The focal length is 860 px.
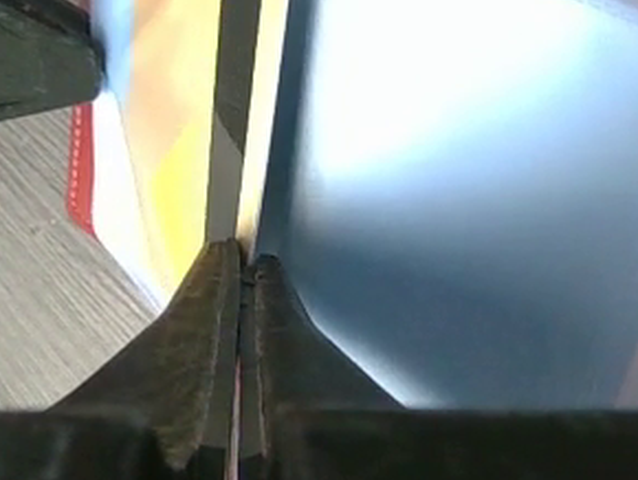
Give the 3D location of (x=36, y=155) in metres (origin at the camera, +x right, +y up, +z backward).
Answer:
(-0.078, 0.023, -0.233)

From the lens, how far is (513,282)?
120 mm

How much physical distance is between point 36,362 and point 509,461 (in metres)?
0.25

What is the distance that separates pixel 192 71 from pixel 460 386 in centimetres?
7.0

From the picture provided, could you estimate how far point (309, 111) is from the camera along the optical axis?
14.0 centimetres

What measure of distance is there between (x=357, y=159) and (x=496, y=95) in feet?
0.09

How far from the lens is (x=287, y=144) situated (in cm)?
14.4

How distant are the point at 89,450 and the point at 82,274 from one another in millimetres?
202

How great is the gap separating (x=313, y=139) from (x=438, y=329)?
3.6 cm

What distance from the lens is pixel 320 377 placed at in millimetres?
90

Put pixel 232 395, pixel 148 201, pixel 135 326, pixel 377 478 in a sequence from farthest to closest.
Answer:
pixel 135 326 → pixel 148 201 → pixel 232 395 → pixel 377 478

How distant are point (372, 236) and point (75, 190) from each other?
0.354ft

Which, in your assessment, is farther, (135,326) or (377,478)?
(135,326)

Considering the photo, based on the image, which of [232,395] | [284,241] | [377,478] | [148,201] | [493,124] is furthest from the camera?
[148,201]

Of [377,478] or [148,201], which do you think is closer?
[377,478]

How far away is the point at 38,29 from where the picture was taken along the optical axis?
0.17 metres

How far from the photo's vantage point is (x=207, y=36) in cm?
14.4

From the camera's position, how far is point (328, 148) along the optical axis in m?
0.14

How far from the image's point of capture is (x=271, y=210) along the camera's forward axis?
0.491 feet

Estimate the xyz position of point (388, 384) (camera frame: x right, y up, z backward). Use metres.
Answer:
(0.011, -0.023, -0.140)

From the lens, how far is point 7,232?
258 millimetres

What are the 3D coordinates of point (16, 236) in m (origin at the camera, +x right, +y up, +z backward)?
(-0.091, 0.001, -0.255)

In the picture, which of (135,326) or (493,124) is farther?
(135,326)
